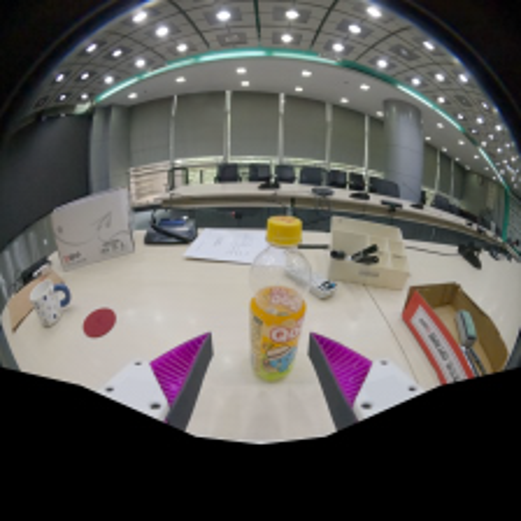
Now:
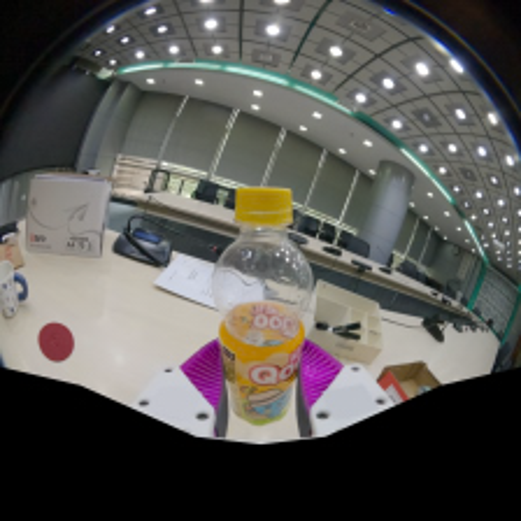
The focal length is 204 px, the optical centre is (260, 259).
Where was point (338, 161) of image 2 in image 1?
[344, 111]
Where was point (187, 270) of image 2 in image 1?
[212, 239]
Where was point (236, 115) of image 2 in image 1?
[229, 96]
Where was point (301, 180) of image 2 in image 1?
[315, 138]
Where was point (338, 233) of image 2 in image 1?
[366, 181]
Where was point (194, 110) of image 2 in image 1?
[187, 105]
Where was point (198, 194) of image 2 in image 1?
[220, 178]
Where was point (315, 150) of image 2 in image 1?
[318, 106]
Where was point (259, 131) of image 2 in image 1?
[258, 103]
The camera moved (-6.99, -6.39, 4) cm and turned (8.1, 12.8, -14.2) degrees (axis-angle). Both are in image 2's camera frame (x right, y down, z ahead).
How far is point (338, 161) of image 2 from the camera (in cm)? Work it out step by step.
Same point in image 1: (344, 111)
Lens distortion: too large to triangulate
Estimated depth ~ 537.5 cm
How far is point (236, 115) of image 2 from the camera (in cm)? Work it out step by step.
Same point in image 1: (229, 96)
Lens distortion: too large to triangulate
Estimated depth ~ 418.7 cm
